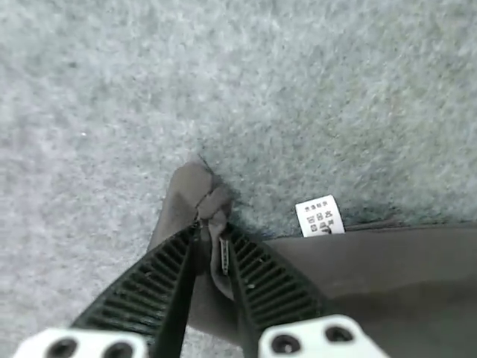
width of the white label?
About 1.6 cm across.
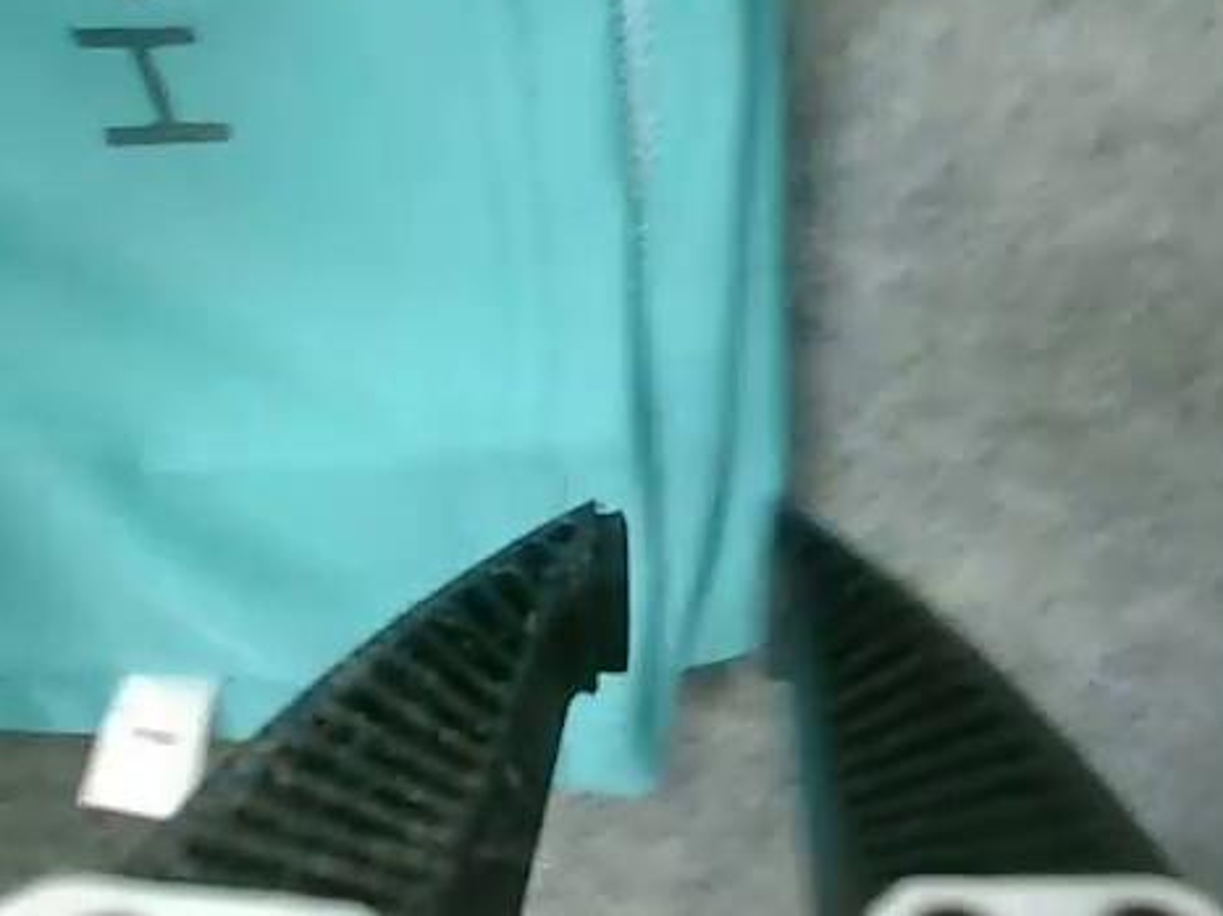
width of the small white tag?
About 1.8 cm across.
